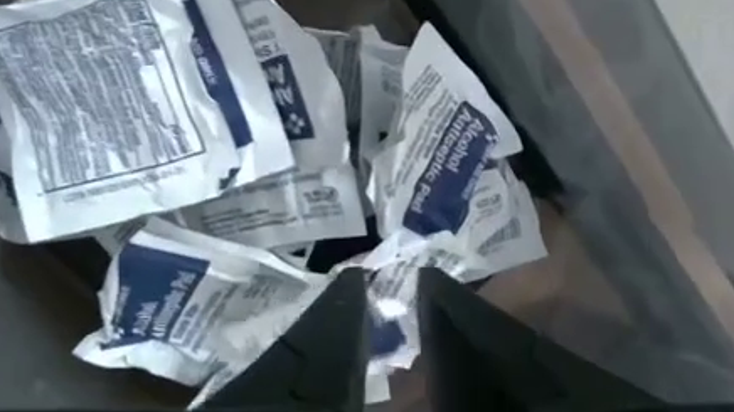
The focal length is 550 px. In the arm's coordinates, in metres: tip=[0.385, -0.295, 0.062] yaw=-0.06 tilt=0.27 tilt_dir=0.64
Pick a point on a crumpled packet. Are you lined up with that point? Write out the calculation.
Crumpled packet: at (394, 290)
Where the gripper would land: (367, 255)
Gap right in the image ≈ 0.008 m
Gap up in the image ≈ -0.011 m
Image right, in the arm's axes = (cos(yaw), sin(yaw)) = (cos(-0.06), sin(-0.06)) = (0.998, -0.060)
Image up, in the arm's axes = (-sin(yaw), cos(yaw)) = (0.060, 0.998)
Move = gap right × image right + gap up × image up = 0.008 × (0.998, -0.060) + (-0.011) × (0.060, 0.998) = (0.007, -0.011) m
Target = tip + move = (0.385, -0.295) + (0.007, -0.011) = (0.392, -0.306) m
Length of the move = √(0.007² + (-0.011)²) = 0.013 m
Lined up (within 0.02 m)? 0.013 < 0.02, so yes
